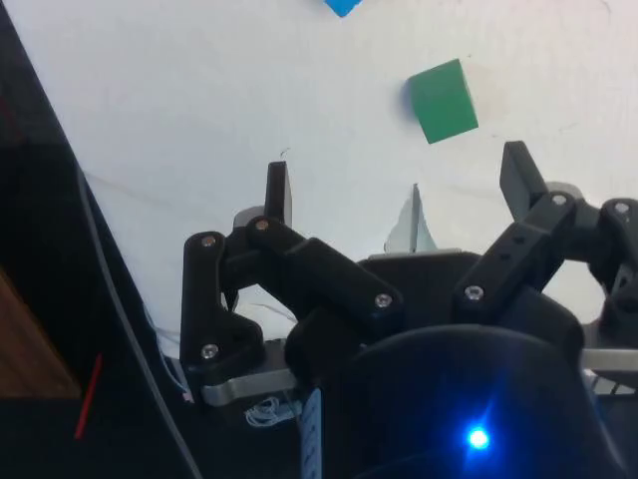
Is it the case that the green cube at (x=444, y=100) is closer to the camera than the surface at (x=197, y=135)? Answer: Yes.
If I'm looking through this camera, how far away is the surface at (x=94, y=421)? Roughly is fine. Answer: The depth is 112 centimetres.
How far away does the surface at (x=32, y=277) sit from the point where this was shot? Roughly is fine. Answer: Approximately 148 centimetres.
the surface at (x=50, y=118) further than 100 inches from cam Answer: No.
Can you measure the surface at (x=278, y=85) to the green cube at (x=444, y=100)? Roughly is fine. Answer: Looks like 16 centimetres.
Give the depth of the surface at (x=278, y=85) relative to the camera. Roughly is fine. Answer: Approximately 60 centimetres.
